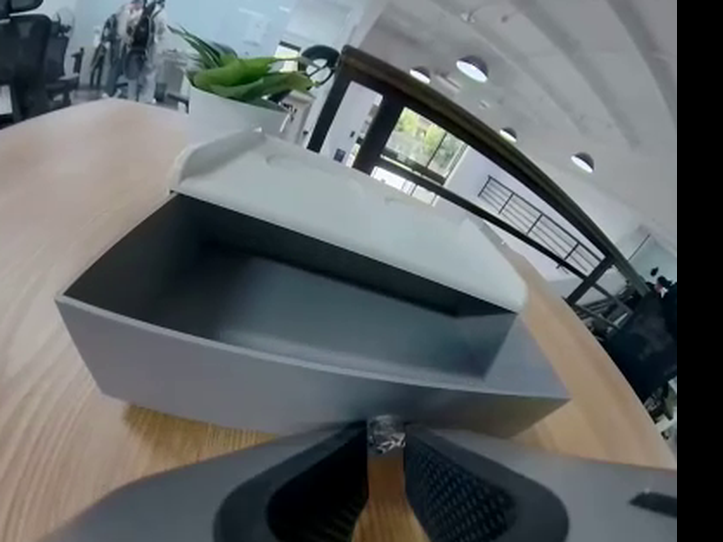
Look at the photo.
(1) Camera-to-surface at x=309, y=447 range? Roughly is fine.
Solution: 0.08 meters.
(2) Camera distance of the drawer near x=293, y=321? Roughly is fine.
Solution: 0.16 meters.
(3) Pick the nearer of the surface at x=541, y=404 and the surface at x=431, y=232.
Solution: The surface at x=541, y=404.
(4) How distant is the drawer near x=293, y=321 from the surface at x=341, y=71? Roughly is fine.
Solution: 0.69 meters.
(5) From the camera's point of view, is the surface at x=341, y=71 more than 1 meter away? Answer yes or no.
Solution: No.
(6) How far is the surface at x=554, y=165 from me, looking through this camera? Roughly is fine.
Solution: 4.88 meters.
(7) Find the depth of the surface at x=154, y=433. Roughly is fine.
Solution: 0.10 meters.
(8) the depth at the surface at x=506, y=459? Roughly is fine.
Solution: 0.05 meters.
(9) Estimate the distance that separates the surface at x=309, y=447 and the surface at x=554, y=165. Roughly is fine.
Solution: 7.54 meters.
